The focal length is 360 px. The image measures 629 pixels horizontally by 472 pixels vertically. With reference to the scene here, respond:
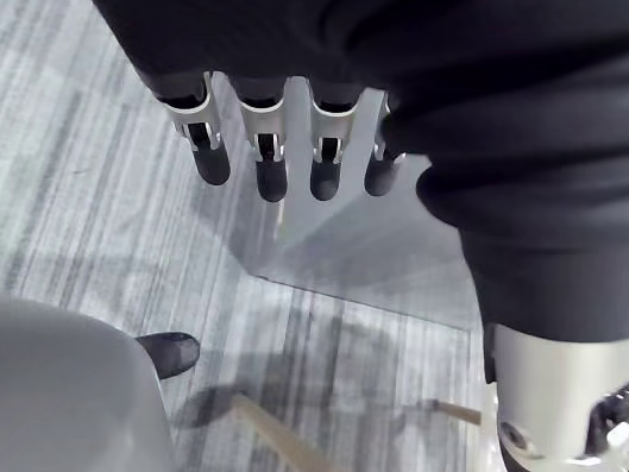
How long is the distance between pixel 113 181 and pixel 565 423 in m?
0.667

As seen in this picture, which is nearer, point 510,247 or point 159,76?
point 510,247

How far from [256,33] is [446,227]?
0.282m

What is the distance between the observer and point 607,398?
0.082 m

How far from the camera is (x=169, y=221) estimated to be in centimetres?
62.6

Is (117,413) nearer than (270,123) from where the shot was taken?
No

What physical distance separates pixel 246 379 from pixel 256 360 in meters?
0.033

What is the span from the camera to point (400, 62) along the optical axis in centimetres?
5.7

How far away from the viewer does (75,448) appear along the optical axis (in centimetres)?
17.4

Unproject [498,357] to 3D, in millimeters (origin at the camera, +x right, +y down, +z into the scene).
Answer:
(48, 32, 91)

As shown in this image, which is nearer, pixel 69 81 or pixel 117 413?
pixel 117 413

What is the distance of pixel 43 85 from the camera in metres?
0.616

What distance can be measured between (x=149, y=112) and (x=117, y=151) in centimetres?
9.2

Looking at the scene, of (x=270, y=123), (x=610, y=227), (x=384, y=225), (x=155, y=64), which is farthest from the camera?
(x=384, y=225)

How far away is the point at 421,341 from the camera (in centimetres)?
73.6

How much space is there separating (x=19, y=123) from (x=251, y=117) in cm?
62.8

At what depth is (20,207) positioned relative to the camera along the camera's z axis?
0.562 metres

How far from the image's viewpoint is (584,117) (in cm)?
4.7

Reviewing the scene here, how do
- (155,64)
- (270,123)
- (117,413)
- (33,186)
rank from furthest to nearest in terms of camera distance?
(33,186) > (117,413) > (270,123) > (155,64)

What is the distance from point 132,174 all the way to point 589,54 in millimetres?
676

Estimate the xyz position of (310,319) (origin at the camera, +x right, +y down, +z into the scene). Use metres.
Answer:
(-0.006, 0.155, 0.668)

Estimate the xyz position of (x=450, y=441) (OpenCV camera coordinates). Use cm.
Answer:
(27.5, 41.7, 70.0)

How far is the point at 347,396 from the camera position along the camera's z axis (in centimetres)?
65.4
